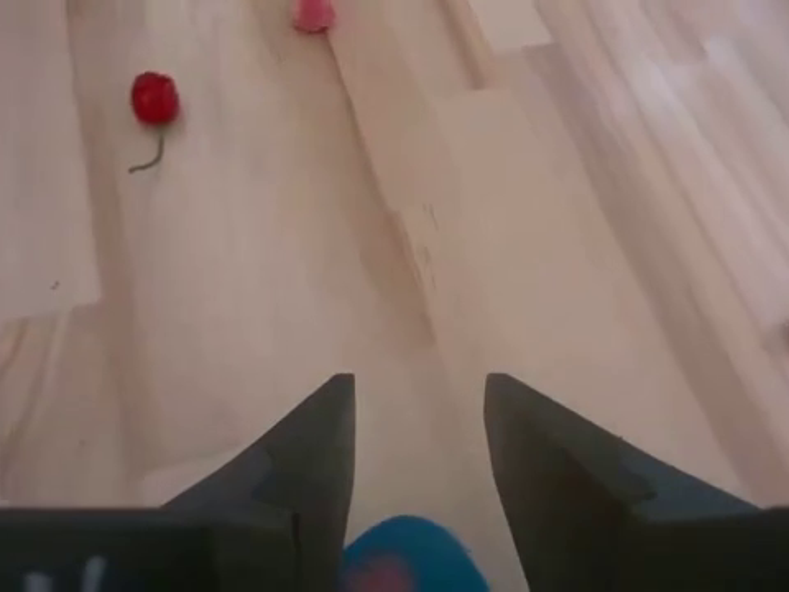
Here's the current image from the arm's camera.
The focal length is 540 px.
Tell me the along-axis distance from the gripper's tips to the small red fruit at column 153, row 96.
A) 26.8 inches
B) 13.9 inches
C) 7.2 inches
C) 7.2 inches
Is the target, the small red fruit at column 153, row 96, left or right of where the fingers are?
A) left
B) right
A) left
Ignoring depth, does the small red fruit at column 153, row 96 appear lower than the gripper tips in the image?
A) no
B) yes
A) no
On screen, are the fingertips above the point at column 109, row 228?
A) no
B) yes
A) no
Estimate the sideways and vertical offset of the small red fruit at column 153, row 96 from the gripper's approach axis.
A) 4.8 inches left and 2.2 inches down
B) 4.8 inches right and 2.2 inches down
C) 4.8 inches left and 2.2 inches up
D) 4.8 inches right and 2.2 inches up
C) 4.8 inches left and 2.2 inches up
